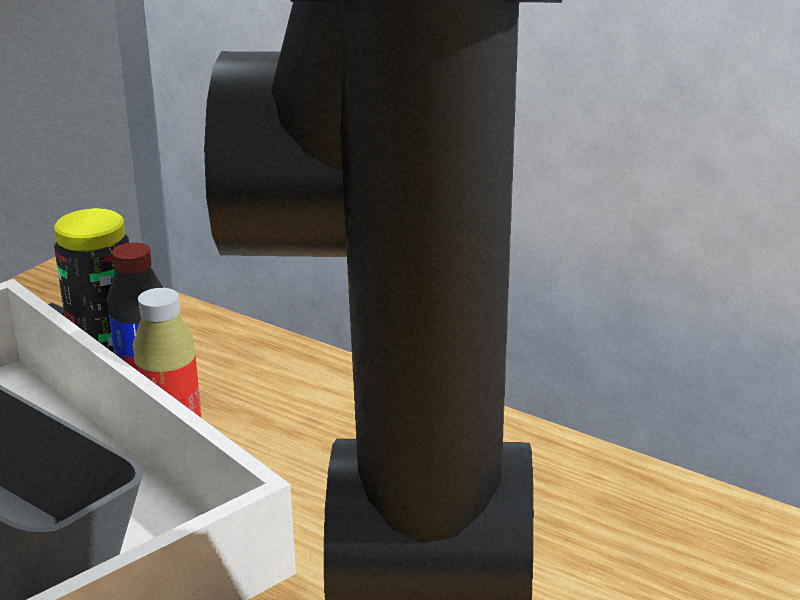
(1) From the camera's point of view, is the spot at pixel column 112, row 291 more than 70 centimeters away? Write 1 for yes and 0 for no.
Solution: 1
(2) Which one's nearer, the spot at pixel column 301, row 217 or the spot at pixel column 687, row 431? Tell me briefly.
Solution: The spot at pixel column 301, row 217, I think.
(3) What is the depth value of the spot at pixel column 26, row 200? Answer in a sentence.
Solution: It's about 353.8 centimeters away.
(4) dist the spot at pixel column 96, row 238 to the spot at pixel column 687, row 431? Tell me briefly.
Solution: Straight line: 54.7 centimeters.
